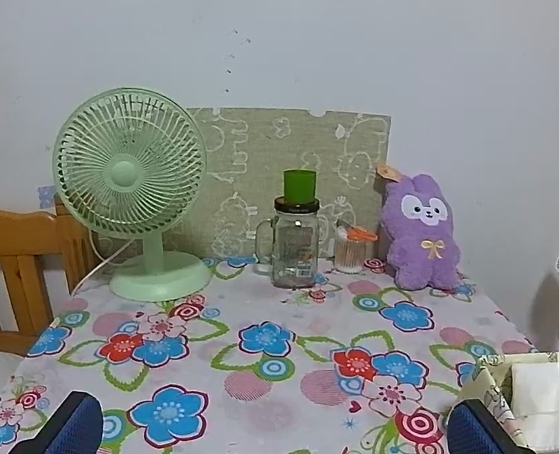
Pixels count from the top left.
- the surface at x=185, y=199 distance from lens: 0.574 m
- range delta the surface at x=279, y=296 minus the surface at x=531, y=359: 0.326 m
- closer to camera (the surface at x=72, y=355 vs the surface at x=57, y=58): the surface at x=72, y=355
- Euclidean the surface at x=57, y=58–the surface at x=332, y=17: 0.515 m
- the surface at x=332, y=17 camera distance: 0.692 m
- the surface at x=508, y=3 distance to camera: 0.687 m
